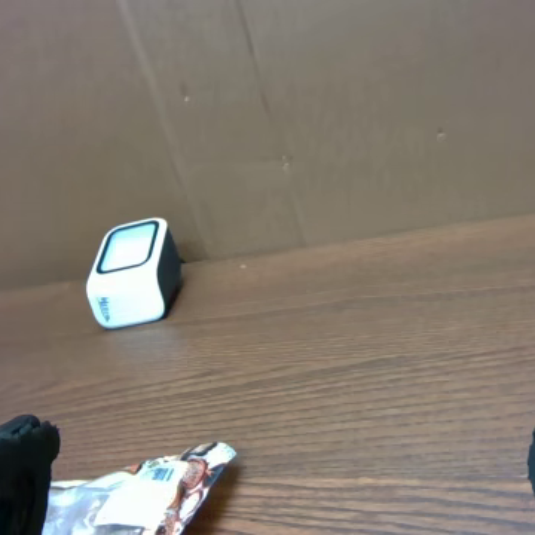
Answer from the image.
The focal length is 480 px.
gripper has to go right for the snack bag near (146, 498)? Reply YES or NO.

NO

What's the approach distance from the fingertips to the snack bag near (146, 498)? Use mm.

roughly 131 millimetres

